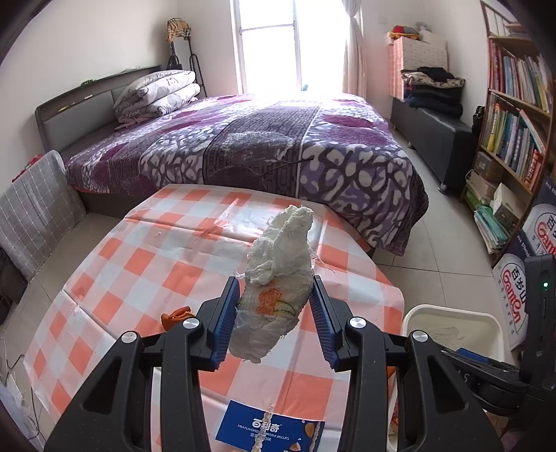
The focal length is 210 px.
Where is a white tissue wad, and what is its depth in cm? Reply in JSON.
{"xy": [278, 270], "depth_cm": 10.2}
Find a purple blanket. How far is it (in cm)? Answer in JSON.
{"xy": [333, 153], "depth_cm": 45.4}
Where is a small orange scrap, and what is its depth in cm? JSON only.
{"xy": [170, 317], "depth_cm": 24.4}
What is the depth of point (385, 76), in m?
1.604
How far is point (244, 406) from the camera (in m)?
0.165
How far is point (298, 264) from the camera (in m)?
0.105
